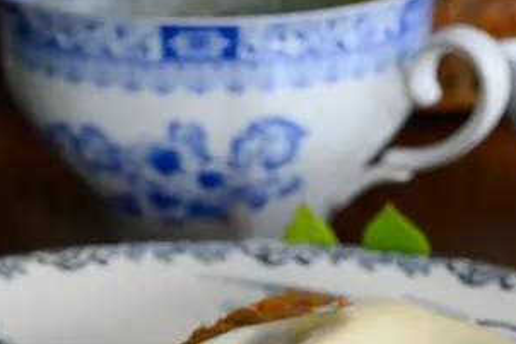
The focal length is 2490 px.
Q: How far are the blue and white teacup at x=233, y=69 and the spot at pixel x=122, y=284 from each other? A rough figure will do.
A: 60mm
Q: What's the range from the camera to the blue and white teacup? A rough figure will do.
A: 519mm
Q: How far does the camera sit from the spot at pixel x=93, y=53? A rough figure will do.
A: 524mm
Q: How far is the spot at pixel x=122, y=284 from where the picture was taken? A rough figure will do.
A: 488mm
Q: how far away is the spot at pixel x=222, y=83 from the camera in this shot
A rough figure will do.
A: 520mm
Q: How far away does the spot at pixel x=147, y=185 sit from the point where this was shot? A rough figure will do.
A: 538mm
